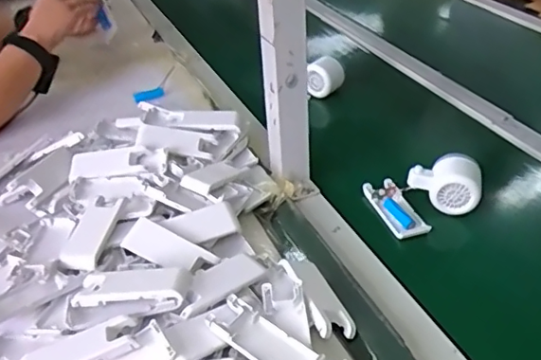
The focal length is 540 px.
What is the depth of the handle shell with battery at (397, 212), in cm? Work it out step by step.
Opposite edges: (368, 182), (412, 237)
Real size ≈ 8.5 cm
Apparent size = √((412 - 368)² + (237 - 182)²) = 70 px
Depth = focal length × real size / apparent size = 540 × 8.5 / 70 = 65.6 cm
